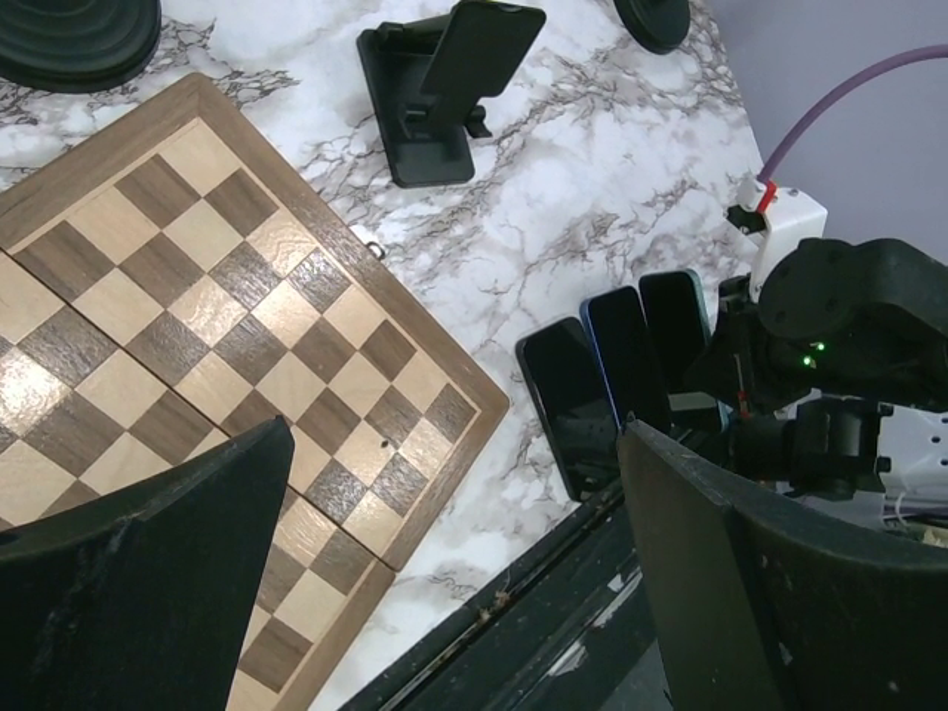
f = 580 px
How far would my fingertips travel in a straight line to get to the low stand @ x=430, y=70 in centimetres?
28.6 cm
How far is the blue-edged phone @ x=613, y=317 displaced sideways from the gripper fingers in centimetres?
right 12.8 cm
So how far away from us is the blue-edged phone @ x=613, y=317 in this picture in centimetres?
51.9 cm
